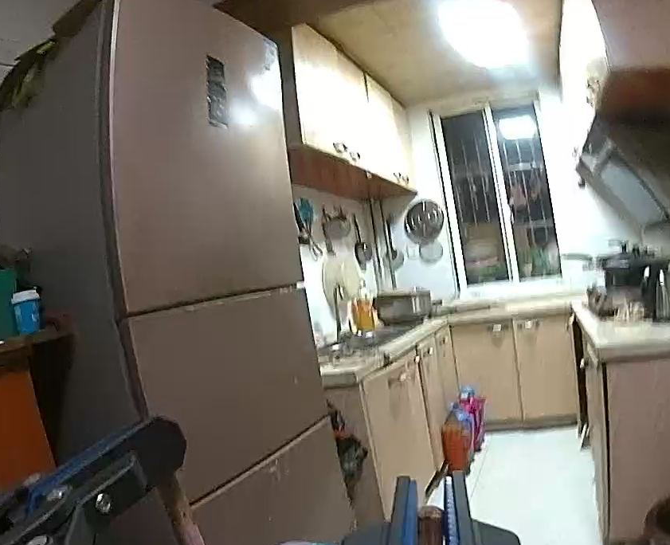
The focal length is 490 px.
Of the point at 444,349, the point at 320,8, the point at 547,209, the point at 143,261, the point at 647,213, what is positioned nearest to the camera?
the point at 143,261

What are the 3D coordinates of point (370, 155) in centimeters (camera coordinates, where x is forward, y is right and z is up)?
(260.6, 17.1, 63.6)

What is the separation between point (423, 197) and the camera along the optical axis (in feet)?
11.447

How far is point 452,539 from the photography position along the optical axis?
8.7 cm

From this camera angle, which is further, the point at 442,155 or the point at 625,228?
the point at 442,155

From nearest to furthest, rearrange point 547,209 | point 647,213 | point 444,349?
1. point 647,213
2. point 444,349
3. point 547,209

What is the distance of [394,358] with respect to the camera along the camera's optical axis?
2.025 metres

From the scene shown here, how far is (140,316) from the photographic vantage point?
2.676ft

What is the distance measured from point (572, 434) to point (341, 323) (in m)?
1.547

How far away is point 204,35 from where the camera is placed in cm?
103.0

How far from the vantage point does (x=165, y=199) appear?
905 millimetres

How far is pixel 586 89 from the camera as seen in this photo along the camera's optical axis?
5.714ft

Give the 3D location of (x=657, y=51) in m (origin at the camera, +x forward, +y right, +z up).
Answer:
(1.221, 0.969, 0.788)

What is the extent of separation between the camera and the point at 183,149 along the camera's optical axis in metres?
0.959

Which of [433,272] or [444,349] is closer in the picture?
[444,349]

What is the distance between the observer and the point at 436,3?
2.077 metres

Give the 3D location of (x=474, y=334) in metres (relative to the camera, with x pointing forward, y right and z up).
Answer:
(2.943, 0.866, -0.377)

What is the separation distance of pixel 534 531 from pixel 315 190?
214.3 centimetres

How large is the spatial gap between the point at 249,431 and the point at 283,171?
665 mm

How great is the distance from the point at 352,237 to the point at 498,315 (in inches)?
41.90

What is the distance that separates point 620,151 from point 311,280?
5.525ft

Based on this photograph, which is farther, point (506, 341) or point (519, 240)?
point (519, 240)

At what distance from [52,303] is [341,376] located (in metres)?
1.049
